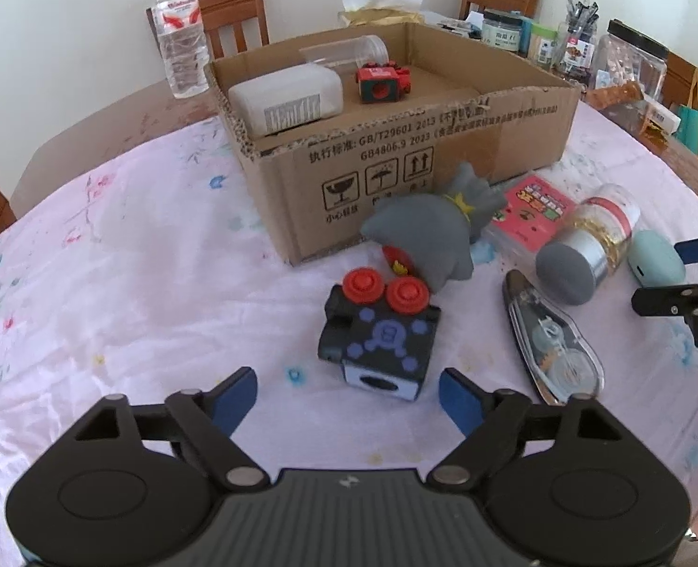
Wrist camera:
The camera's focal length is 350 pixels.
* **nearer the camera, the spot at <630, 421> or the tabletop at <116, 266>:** spot at <630, 421>
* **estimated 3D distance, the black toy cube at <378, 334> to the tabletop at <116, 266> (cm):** 18.8
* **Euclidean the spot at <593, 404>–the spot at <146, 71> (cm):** 133.4
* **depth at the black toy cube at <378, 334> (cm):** 14.5
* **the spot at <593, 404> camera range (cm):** 7.7
